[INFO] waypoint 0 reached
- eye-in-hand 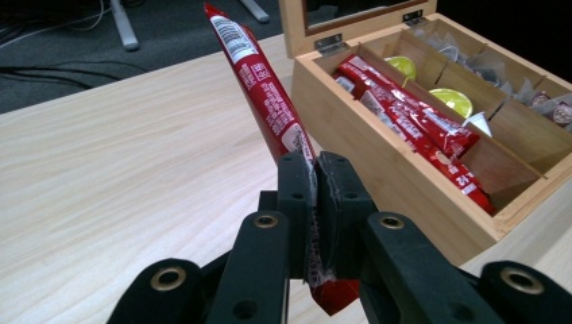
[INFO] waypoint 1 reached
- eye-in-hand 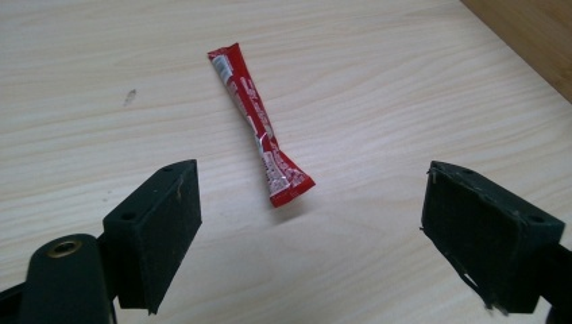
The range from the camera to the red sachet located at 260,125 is 196 millimeters.
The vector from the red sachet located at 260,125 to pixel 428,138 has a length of 124 millimeters.
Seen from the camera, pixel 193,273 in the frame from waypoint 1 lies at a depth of 155 millimeters.
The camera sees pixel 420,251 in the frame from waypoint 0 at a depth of 61 millimeters.
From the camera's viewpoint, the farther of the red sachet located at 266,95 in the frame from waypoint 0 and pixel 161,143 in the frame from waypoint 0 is pixel 161,143 in the frame from waypoint 0.
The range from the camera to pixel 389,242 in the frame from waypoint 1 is 173 millimeters.
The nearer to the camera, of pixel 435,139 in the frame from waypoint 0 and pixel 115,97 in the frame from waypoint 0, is pixel 435,139 in the frame from waypoint 0.
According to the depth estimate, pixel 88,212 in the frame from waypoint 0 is 259 millimeters from the camera.
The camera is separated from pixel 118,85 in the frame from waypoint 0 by 366 millimeters.
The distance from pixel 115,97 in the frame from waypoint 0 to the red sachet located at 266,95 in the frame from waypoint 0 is 302 millimeters.
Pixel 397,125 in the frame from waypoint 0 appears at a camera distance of 247 millimeters.
